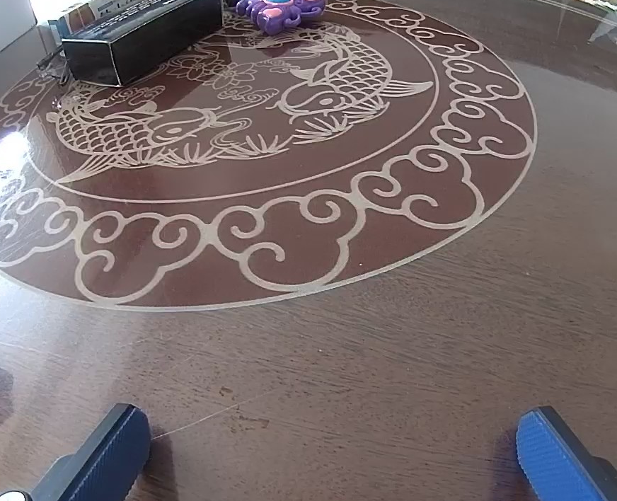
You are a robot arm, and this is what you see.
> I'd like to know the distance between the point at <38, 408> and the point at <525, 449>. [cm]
14.7 cm.
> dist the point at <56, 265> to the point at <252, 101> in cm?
12.6 cm.
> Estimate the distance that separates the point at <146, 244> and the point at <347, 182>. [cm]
8.2 cm.
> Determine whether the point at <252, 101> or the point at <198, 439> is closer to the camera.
The point at <198, 439>.
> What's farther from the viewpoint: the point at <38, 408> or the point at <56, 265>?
The point at <56, 265>.
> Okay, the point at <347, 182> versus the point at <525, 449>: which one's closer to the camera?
The point at <525, 449>.
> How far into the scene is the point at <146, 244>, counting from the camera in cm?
15.7 cm.
